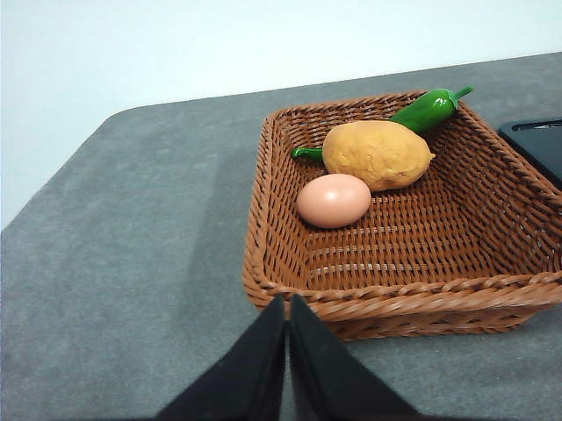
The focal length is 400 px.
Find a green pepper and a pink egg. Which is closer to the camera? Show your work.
Green pepper: at (435, 105), depth ~ 36.9 cm
Pink egg: at (332, 201), depth ~ 30.7 cm
Compare the depths: 30.7 < 36.9
Closer to the camera: pink egg
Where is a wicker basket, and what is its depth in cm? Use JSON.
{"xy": [455, 252], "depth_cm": 29.0}
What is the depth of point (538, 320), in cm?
24.7
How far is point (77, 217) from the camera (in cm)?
41.4
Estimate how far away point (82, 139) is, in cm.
72.9
